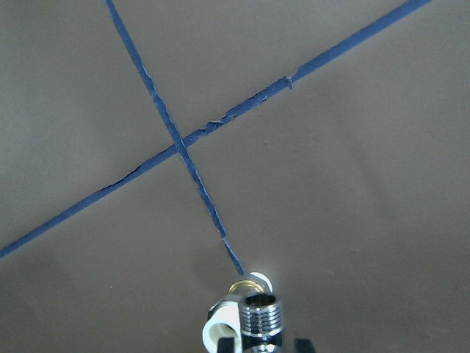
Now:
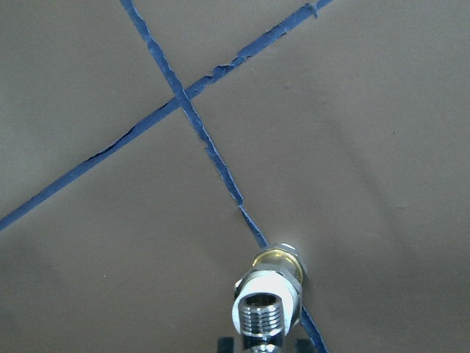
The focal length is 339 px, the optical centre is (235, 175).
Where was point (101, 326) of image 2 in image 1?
[107, 328]
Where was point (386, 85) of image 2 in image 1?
[345, 150]
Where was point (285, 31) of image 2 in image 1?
[265, 98]
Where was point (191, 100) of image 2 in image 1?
[187, 148]
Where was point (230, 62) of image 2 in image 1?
[220, 120]
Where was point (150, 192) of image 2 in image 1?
[151, 221]
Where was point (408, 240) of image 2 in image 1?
[358, 279]
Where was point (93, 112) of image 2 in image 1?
[107, 150]
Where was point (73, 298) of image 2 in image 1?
[85, 303]
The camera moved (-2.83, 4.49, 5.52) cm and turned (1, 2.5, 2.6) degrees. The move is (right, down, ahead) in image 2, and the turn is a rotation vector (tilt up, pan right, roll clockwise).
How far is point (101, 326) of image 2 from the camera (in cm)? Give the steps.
Match in image 1: (107, 328)
Lens distortion: small
Corrected for the turn = (107, 328) rotated by (-1, -2.5, -2.6) degrees = (96, 344)
Parallax in y = 344 - 326 = 18 px
Pixels from centre = 344 - 175 = 169 px
Depth = (focal length × move down - pixels from centre × move ahead) / parallax = (339 × 4.49 - 169 × 5.52) / 18 = (1522.11 - 932.88) / 18 = 589.23 / 18 = 32.7 cm
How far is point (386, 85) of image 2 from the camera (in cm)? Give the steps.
Match in image 1: (345, 150)
Lens distortion: small
Corrected for the turn = (345, 150) rotated by (-1, -2.5, -2.6) degrees = (328, 152)
Parallax in y = 152 - 85 = 67 px
Pixels from centre = 152 - 175 = -23 px
Depth = (focal length × move down - pixels from centre × move ahead) / parallax = (339 × 4.49 - (-23) × 5.52) / 67 = (1522.11 - (-126.96)) / 67 = 1649.07 / 67 = 24.6 cm
